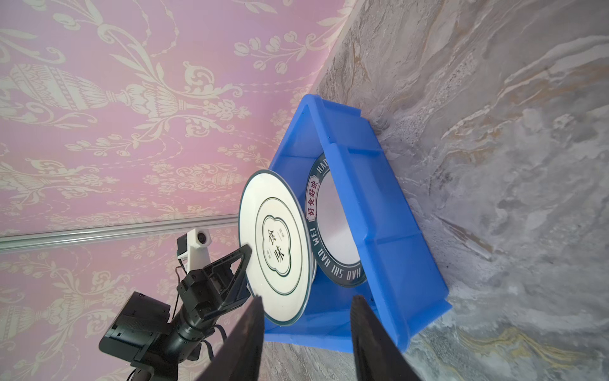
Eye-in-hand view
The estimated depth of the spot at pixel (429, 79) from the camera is 22cm.
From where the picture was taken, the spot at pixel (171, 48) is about 32cm away.
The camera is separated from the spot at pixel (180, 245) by 37cm.
